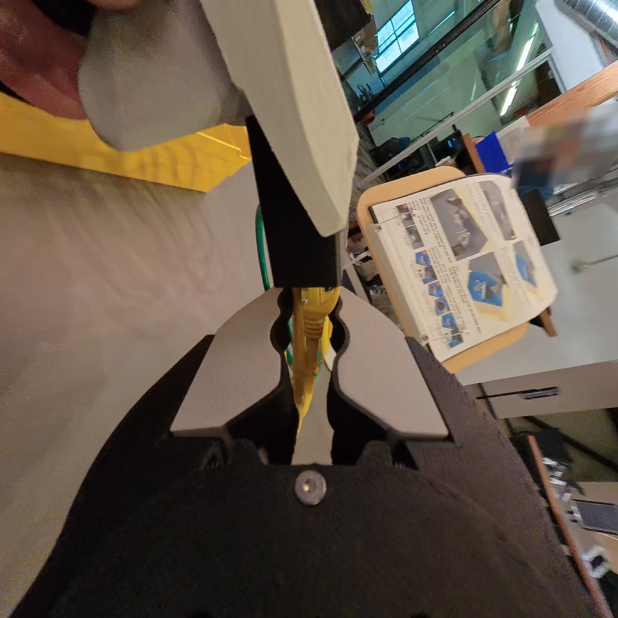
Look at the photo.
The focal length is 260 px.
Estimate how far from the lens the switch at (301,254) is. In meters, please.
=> About 0.084 m.
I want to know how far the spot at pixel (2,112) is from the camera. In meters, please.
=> Roughly 0.187 m.
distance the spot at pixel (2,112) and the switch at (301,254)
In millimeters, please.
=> It's about 271 mm.
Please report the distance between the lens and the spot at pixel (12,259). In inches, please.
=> Depth: 7.9 in.
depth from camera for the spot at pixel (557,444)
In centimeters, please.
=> That's 223.1 cm.
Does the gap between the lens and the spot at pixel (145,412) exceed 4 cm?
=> yep
